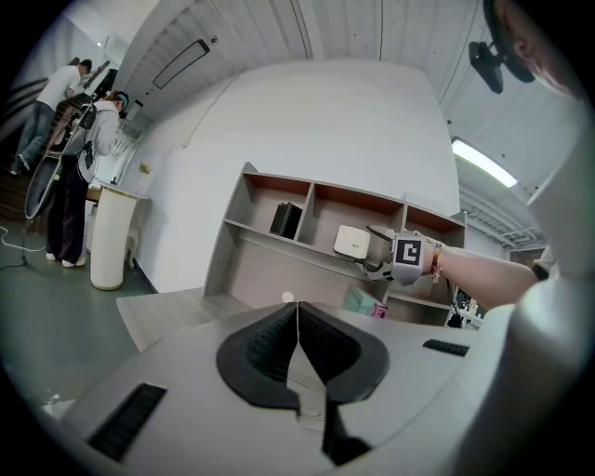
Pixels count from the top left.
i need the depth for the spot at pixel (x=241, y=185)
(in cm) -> About 55 cm.
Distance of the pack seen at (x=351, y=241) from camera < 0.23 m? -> no
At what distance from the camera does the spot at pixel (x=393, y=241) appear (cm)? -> About 24 cm from the camera.
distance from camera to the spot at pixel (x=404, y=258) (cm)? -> I'd estimate 21 cm.
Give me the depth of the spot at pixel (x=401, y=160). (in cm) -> I'd estimate 50 cm.
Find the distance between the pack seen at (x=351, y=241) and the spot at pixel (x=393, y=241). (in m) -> Straight line: 0.12 m.
